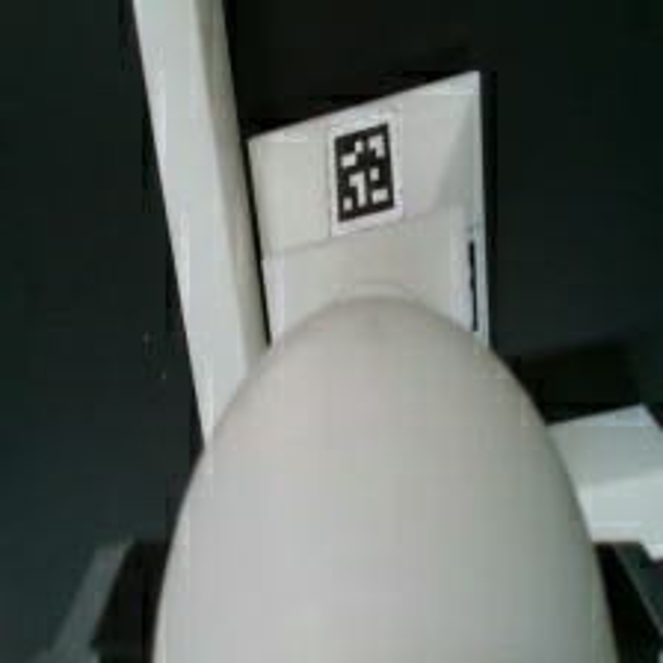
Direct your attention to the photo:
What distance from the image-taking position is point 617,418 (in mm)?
190

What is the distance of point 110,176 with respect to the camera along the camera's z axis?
0.191 meters

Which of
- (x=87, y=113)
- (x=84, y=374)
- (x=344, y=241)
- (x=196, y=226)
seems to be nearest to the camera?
(x=344, y=241)

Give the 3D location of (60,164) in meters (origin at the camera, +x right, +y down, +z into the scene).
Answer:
(-0.113, -0.037, 0.192)

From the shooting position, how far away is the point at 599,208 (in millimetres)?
180

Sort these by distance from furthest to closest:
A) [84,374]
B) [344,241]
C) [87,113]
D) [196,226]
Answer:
[84,374]
[87,113]
[196,226]
[344,241]

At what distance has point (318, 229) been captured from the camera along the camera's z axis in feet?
0.573

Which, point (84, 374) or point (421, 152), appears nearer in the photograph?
point (421, 152)

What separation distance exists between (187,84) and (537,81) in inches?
4.90

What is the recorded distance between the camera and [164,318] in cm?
20.0

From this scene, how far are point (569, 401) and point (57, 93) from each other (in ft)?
0.718

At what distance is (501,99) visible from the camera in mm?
175

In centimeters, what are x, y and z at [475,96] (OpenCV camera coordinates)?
(4.9, -4.6, 16.7)

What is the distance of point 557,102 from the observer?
0.174m

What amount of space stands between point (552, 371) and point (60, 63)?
209 millimetres

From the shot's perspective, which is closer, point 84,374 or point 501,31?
point 501,31

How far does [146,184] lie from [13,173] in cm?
5.7

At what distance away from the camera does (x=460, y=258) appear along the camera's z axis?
0.126 meters

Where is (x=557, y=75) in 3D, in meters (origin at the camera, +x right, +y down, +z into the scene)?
(0.081, -0.052, 0.173)

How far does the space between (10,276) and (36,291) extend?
0.040 feet

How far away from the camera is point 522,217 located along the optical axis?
18.2 centimetres

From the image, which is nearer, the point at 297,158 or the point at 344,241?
the point at 344,241

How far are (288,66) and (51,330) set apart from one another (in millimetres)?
123
